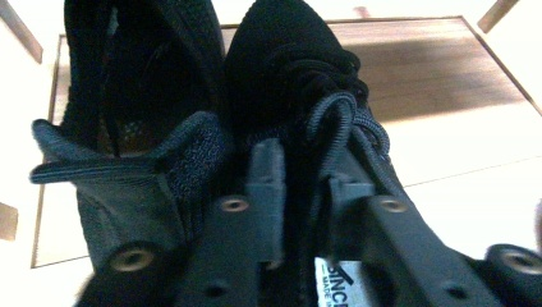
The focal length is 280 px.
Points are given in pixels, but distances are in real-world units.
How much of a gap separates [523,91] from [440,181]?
0.163 meters

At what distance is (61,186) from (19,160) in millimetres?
33

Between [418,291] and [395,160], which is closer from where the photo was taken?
[418,291]

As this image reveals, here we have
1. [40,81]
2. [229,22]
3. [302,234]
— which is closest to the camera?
[302,234]

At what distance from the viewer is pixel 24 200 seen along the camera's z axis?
0.543ft

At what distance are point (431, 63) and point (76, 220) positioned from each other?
1.105ft

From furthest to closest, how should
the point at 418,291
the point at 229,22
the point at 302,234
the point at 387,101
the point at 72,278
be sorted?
the point at 229,22 > the point at 387,101 > the point at 72,278 > the point at 302,234 > the point at 418,291

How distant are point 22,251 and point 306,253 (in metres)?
0.166

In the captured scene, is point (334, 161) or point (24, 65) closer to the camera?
point (334, 161)

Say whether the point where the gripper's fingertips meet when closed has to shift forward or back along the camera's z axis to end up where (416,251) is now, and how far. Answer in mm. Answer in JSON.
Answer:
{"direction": "back", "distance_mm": 59}

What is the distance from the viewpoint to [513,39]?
0.336m

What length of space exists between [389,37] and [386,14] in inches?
1.40

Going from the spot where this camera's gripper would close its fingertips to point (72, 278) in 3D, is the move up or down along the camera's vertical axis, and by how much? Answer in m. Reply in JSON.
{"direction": "down", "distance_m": 0.060}

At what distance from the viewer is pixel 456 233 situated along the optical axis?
0.205m

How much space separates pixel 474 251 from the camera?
20.0 centimetres

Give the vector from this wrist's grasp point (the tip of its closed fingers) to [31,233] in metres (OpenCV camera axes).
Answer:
(-0.147, 0.038, 0.045)

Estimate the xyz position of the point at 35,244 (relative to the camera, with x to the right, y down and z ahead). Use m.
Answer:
(-0.134, 0.052, 0.157)

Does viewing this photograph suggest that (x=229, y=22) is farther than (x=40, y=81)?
Yes

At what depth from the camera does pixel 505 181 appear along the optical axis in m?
0.232

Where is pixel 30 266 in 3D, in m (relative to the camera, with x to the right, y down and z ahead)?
(-0.132, 0.062, 0.151)

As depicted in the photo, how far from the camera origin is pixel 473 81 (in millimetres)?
282

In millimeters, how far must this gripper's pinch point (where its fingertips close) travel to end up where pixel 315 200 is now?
33

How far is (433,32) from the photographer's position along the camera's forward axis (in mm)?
311

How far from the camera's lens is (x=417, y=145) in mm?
234

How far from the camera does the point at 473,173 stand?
23.0 centimetres

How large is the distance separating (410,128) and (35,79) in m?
0.305

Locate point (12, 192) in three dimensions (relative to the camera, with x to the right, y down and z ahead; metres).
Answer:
(-0.157, 0.023, 0.167)
